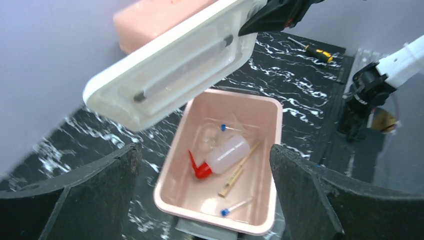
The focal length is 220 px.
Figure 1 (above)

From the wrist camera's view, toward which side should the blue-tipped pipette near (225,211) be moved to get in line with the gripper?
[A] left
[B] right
A
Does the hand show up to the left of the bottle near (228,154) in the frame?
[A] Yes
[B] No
A
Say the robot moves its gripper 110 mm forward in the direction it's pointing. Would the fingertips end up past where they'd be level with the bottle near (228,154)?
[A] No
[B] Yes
A
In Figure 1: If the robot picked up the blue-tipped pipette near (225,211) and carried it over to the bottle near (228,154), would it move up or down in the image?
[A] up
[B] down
A
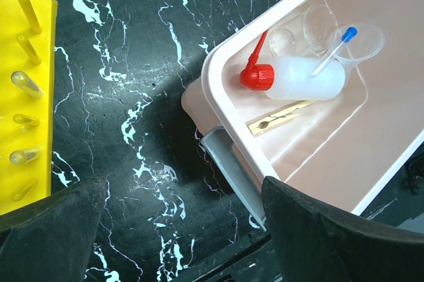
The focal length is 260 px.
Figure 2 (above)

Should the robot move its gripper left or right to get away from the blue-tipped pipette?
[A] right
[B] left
B
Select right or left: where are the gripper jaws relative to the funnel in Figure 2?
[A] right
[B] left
B
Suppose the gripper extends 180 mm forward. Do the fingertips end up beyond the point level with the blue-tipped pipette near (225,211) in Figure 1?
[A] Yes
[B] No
A
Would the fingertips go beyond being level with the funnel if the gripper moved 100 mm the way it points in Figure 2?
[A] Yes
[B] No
B
